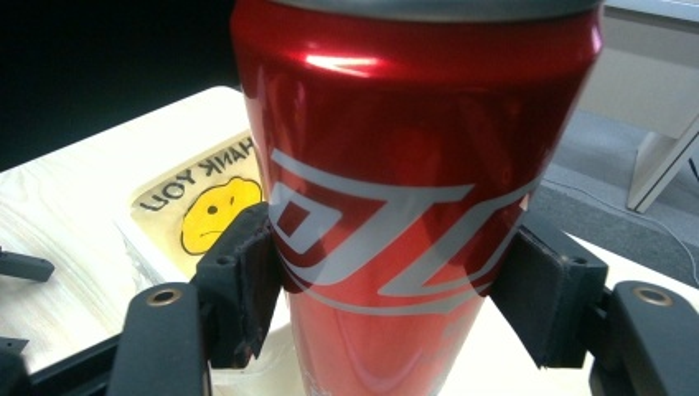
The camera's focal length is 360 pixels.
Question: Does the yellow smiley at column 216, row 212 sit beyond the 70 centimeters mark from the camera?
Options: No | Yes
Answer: No

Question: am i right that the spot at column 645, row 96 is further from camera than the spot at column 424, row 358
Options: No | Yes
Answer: Yes

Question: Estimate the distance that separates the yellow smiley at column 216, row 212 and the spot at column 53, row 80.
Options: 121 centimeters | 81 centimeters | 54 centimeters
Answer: 81 centimeters

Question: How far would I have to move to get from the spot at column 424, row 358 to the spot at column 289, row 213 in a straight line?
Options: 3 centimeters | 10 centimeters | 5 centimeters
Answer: 5 centimeters

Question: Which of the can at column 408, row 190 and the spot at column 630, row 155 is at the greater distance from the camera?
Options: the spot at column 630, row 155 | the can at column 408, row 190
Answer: the spot at column 630, row 155

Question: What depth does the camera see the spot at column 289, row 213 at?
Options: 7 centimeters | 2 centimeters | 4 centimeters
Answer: 7 centimeters

